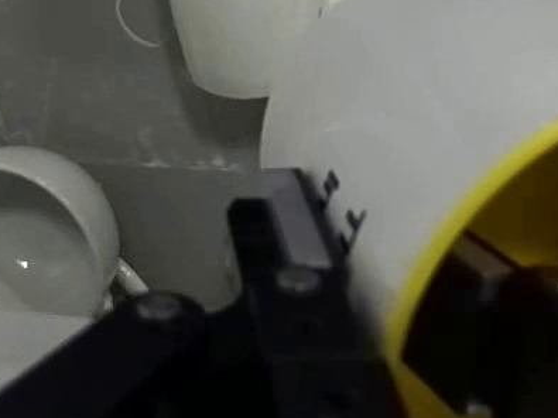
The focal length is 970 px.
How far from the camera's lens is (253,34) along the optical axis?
0.370 m

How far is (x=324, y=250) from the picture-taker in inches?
5.49

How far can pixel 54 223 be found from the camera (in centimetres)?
46.8

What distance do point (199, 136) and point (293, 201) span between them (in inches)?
11.95

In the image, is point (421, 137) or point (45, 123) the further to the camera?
point (45, 123)

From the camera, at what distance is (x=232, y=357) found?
12.6 cm

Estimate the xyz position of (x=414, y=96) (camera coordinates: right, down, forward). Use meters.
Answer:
(0.019, -0.017, 0.144)

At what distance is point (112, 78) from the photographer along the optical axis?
453mm

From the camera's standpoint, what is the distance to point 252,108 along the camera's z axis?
17.36 inches

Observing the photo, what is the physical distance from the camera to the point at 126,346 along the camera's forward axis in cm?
11.7

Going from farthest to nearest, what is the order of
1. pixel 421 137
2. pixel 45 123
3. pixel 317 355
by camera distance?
1. pixel 45 123
2. pixel 421 137
3. pixel 317 355

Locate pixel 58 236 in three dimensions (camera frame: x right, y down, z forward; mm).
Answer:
(-109, 14, 470)

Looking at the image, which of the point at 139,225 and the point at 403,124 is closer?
the point at 403,124

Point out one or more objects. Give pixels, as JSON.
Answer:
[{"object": "yellow-handled white mug", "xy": [437, 62]}]

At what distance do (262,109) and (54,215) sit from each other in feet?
0.378

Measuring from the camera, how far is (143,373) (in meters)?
0.112

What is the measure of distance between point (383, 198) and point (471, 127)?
0.016 metres

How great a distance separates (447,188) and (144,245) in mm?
375
